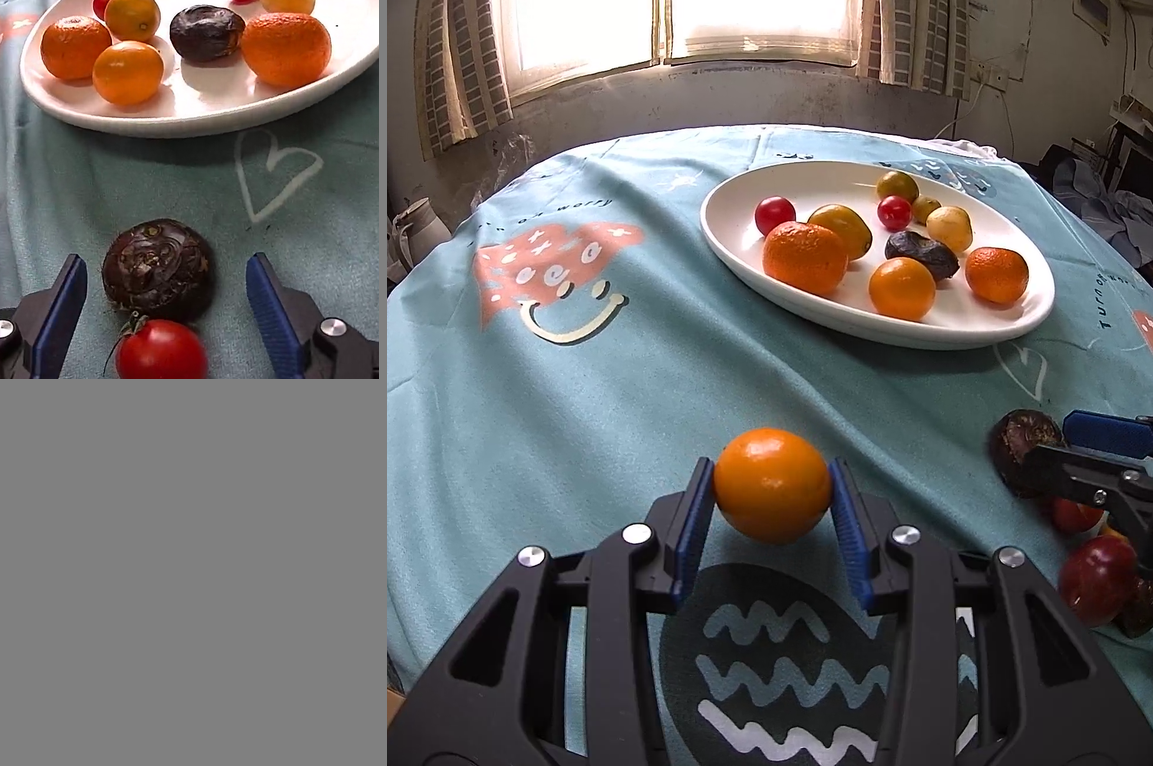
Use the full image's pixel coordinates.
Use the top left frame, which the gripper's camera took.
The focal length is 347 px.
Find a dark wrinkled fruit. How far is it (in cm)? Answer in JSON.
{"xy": [157, 271], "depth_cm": 11.9}
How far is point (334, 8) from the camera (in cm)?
19.7
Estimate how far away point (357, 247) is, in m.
0.12
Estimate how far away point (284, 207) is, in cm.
13.7
